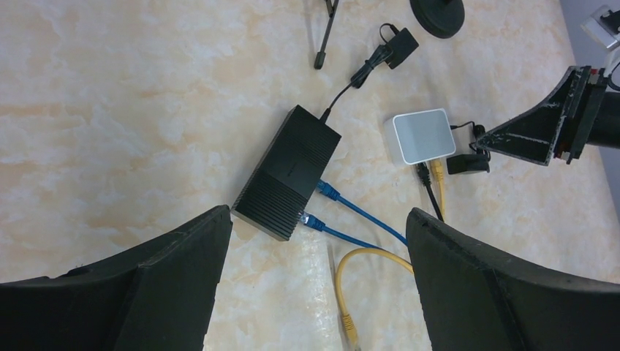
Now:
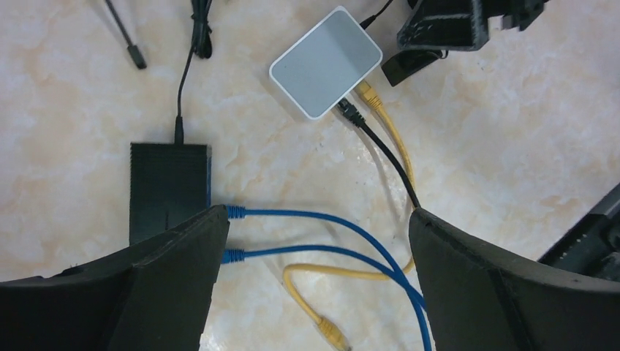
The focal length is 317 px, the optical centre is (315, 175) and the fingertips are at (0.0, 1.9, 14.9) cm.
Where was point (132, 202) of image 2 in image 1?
[272, 147]
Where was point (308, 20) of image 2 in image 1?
[417, 105]
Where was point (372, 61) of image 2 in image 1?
[449, 150]
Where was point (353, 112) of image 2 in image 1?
[425, 174]
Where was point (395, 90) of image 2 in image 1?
[449, 177]
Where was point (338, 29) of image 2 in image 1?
[438, 120]
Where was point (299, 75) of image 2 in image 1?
[408, 131]
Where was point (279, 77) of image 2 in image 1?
[397, 126]
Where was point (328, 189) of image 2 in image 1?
[389, 215]
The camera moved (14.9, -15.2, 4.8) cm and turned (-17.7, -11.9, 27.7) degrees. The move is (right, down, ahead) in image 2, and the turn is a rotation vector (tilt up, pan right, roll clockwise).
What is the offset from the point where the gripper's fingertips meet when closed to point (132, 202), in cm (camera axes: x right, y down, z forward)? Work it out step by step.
Match in image 1: (272, 147)
Lens distortion: small
Without the rotation = (272, 147) rotated by (17.7, 11.9, -27.7) degrees = (302, 56)
Shift in x = 302 - 132 = 170 px
Pixels from centre = 302 - 315 = -13 px
Depth = (focal length * move right - pixels from centre * move ahead) / shift = (317 * 14.9 - (-13) * 4.8) / 170 = (4723.3 - (-62.4)) / 170 = 4785.7 / 170 = 28.2 cm
Right of the camera ~ -16.5 cm
Down from the camera ~ 2.4 cm
From the fingertips = (right, down, depth) - fingertips = (-16.5, 2.4, 28.2) - (0.0, 1.9, 14.9) = (-16.5, 0.5, 13.3) cm
If I closed now, would that point be between the fingertips? no
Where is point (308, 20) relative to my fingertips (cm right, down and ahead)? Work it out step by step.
Match in image 1: (417, 105)
Lens distortion: small
Without the rotation = (417, 105) rotated by (17.7, 11.9, -27.7) degrees = (433, -89)
Shift in x = 433 - 308 = 125 px
Pixels from centre = 433 - 315 = 118 px
Depth = (focal length * move right - pixels from centre * move ahead) / shift = (317 * 14.9 - 118 * 4.8) / 125 = (4723.3 - 566.4) / 125 = 4156.9 / 125 = 33.3 cm
Right of the camera ~ -0.7 cm
Down from the camera ~ -16.4 cm
From the fingertips = (right, down, depth) - fingertips = (-0.7, -16.4, 33.3) - (0.0, 1.9, 14.9) = (-0.7, -18.3, 18.4) cm
If I closed now, would that point be between the fingertips? no
